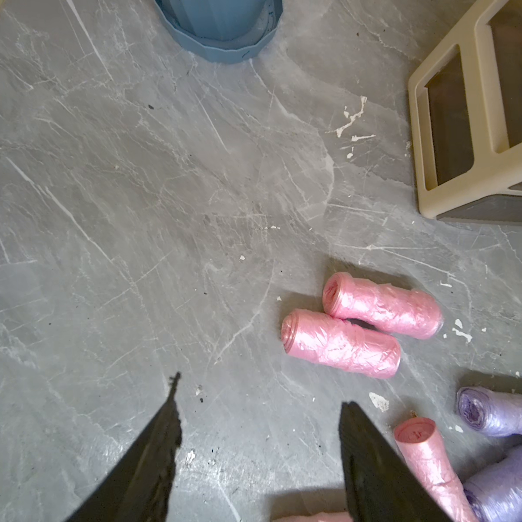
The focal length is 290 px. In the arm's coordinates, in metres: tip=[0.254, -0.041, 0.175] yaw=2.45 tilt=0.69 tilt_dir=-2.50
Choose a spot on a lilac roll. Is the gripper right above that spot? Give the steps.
Lilac roll: at (498, 414)
Spot straight below the gripper: (220, 354)
Gap right in the picture: about 0.242 m
Gap up in the picture: about -0.051 m
Picture right, in the arm's axes = (cos(yaw), sin(yaw)) = (cos(2.45), sin(2.45)) = (-0.770, 0.638)
Picture up, in the arm's axes = (-sin(yaw), cos(yaw)) = (-0.638, -0.770)
Move = gap right * picture right + gap up * picture up = 0.242 * (-0.770, 0.638) + (-0.051) * (-0.638, -0.770) = (-0.154, 0.194) m
New position = tip + move = (0.254, -0.041) + (-0.154, 0.194) = (0.100, 0.153) m
Length of the move = sqrt((-0.154)^2 + 0.194^2) = 0.248 m
Lined up (within 0.02 m)? 0.248 >= 0.02, so no
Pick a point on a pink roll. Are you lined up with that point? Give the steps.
Pink roll: at (399, 310)
Spot straight below the gripper: (220, 354)
Gap right in the picture: about 0.154 m
Gap up in the picture: about 0.034 m
Picture right, in the arm's axes = (cos(yaw), sin(yaw)) = (cos(2.45), sin(2.45)) = (-0.770, 0.638)
Picture up, in the arm's axes = (-sin(yaw), cos(yaw)) = (-0.638, -0.770)
Move = gap right * picture right + gap up * picture up = 0.154 * (-0.770, 0.638) + 0.034 * (-0.638, -0.770) = (-0.140, 0.072) m
New position = tip + move = (0.254, -0.041) + (-0.140, 0.072) = (0.114, 0.031) m
Length of the move = sqrt((-0.140)^2 + 0.072^2) = 0.157 m
Lined up (within 0.02 m)? 0.157 >= 0.02, so no
